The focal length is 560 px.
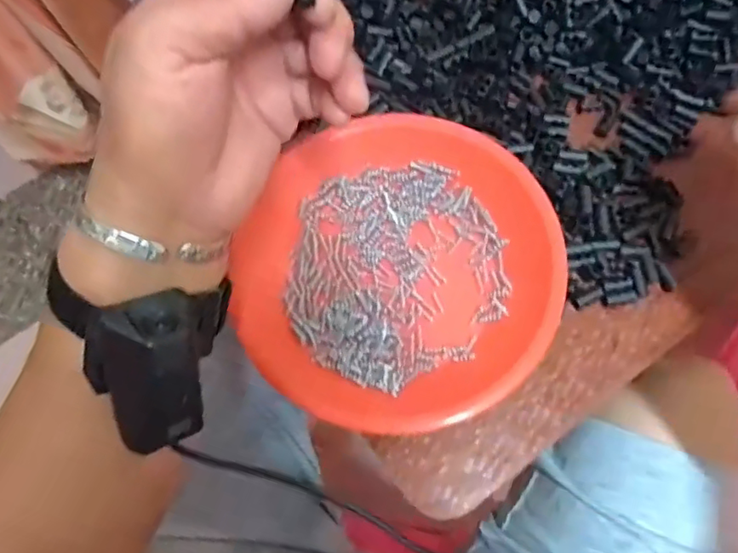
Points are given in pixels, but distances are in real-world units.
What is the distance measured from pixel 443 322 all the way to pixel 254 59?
0.592ft

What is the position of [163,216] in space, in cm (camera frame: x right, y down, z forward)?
(-7.6, -2.2, 21.5)

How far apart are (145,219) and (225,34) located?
7.2 centimetres

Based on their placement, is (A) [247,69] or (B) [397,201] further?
(B) [397,201]

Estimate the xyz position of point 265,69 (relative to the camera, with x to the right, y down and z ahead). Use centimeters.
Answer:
(-4.3, -8.6, 24.4)

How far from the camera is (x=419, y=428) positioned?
301 mm

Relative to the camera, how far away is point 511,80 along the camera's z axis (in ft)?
1.277

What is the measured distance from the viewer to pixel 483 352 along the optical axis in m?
0.326

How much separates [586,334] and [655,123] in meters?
0.151

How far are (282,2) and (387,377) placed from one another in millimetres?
199

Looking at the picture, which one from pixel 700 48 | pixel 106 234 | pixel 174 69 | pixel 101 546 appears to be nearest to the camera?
pixel 174 69

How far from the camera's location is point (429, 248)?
0.356 m

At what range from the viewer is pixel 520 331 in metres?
0.321

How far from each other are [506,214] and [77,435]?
0.863 feet

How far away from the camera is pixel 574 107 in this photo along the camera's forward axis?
0.384 metres

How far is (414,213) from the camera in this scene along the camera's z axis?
363 mm

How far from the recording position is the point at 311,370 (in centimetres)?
32.5

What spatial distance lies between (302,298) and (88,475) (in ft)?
0.487

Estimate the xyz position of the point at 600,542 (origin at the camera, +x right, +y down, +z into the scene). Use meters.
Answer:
(0.152, 0.174, 0.348)

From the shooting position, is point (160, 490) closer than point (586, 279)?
Yes

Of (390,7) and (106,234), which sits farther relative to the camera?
(390,7)

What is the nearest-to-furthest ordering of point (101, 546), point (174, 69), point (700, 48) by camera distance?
point (174, 69) < point (101, 546) < point (700, 48)

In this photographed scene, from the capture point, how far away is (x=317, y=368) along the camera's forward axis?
326mm
